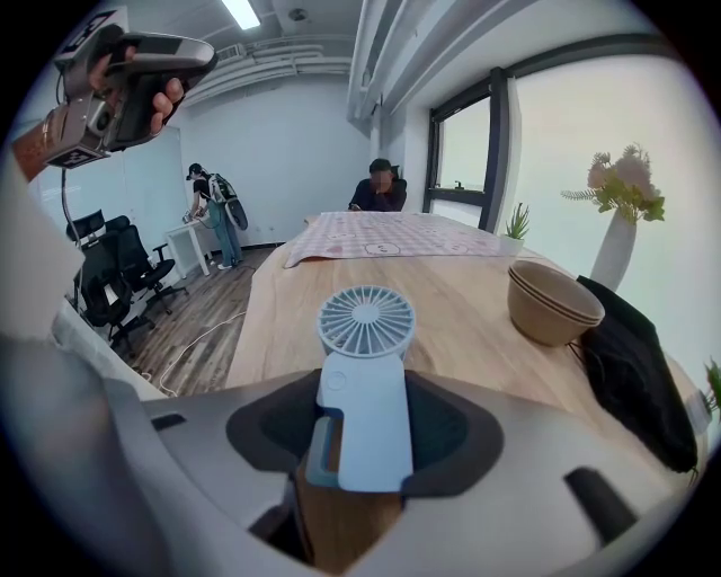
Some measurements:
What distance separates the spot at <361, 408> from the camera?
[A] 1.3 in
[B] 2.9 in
B
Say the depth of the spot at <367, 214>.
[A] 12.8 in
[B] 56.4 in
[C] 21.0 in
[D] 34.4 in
D
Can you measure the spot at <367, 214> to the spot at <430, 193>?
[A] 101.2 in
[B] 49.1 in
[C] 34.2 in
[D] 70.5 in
B
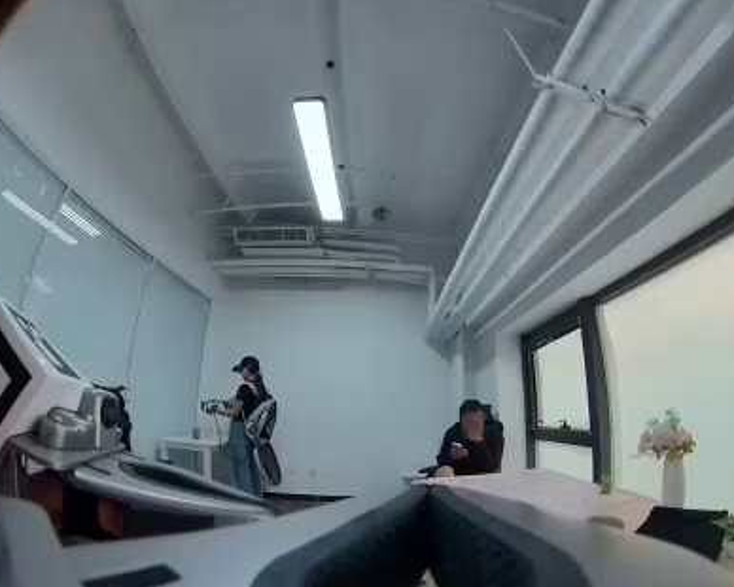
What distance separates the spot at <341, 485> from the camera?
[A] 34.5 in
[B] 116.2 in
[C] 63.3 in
B
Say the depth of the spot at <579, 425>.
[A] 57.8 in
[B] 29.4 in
A
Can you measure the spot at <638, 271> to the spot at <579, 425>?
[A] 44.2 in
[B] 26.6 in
A
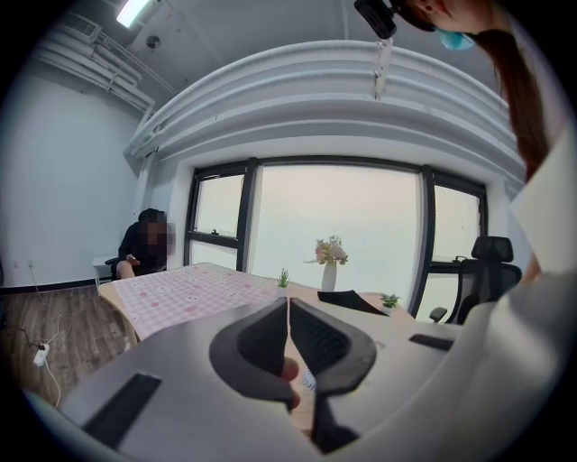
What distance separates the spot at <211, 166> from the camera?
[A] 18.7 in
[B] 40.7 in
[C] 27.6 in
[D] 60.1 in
D
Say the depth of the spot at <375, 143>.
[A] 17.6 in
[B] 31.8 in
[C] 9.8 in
B
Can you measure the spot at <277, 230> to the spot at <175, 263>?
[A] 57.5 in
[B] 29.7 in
A
